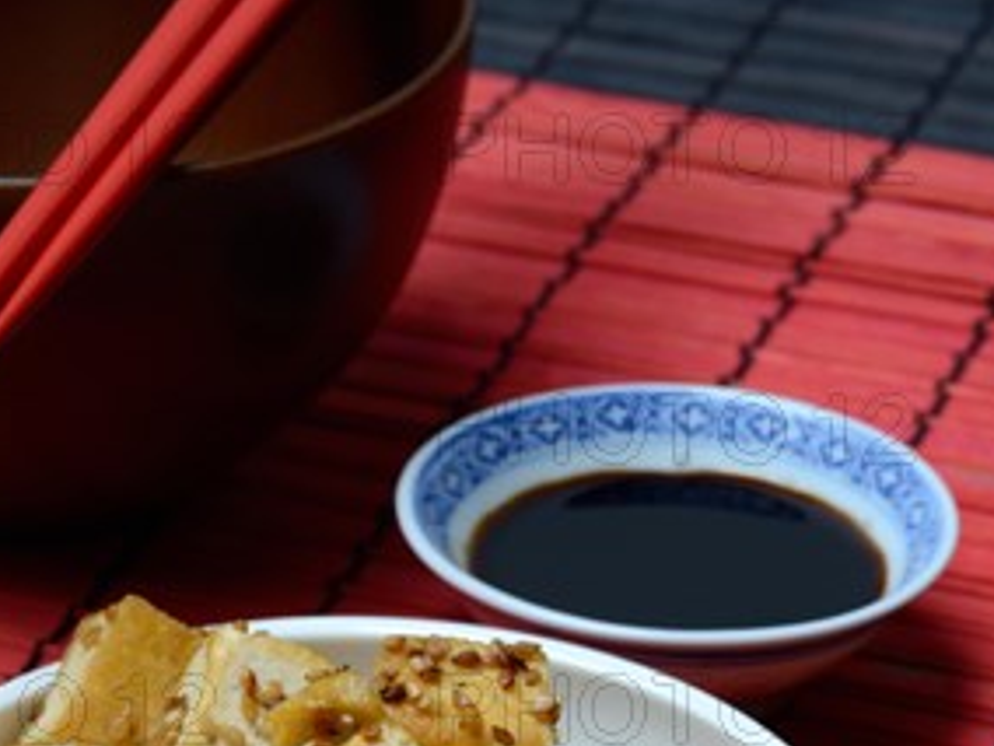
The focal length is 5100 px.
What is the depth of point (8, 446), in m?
0.81
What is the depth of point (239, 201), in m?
0.79
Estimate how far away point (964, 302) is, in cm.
90.9
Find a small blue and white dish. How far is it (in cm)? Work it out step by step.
Pixel: (684, 530)
Edges: (397, 502), (950, 551)
Size in pixels = √((950 − 397)² + (551 − 502)²) = 555 px
Physical size ≈ 8.9 cm
Distance = focal length × physical size / size in pixels = 5100 × 8.9 / 555 = 81.8 cm
